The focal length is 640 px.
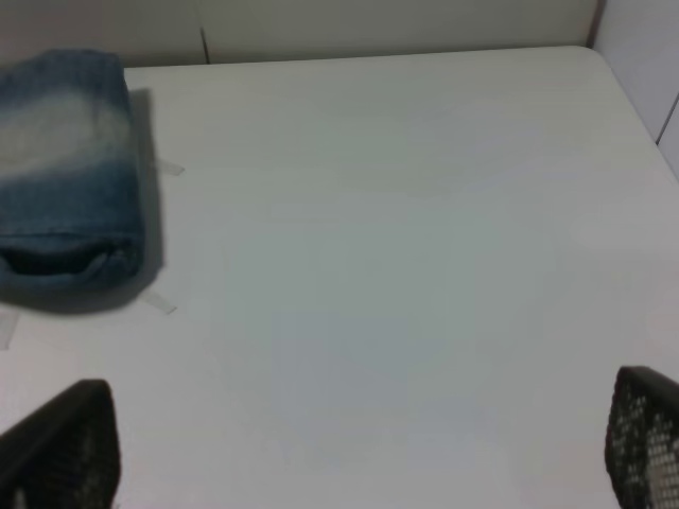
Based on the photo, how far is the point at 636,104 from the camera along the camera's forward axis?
611 mm

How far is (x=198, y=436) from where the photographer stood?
0.397m

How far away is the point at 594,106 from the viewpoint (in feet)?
2.026

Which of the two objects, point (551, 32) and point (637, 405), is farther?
point (551, 32)

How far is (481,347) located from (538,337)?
0.133 ft

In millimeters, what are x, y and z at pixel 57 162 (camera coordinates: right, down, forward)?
(-221, -72, 507)

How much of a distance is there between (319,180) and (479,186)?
0.135m

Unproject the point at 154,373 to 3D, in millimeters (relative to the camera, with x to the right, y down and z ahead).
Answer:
(-123, 78, 427)

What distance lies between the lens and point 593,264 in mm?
487

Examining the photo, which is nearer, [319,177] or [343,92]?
[319,177]

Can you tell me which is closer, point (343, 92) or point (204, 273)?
point (204, 273)

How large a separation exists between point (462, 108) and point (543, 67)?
113 millimetres

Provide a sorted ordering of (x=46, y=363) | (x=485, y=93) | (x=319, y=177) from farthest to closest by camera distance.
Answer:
(x=485, y=93), (x=319, y=177), (x=46, y=363)

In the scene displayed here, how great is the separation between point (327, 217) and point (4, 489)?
1.472 feet

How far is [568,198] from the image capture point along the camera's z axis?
0.534m

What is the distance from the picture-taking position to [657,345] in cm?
43.8

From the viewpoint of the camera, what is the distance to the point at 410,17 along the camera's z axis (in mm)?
659

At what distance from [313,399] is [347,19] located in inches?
16.17

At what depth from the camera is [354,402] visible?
1.349ft

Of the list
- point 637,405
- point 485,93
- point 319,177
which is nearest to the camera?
point 637,405

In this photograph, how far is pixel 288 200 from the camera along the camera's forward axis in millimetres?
535

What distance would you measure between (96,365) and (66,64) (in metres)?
0.284

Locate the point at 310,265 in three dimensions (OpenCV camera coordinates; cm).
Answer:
(-2.4, 0.8, 48.8)
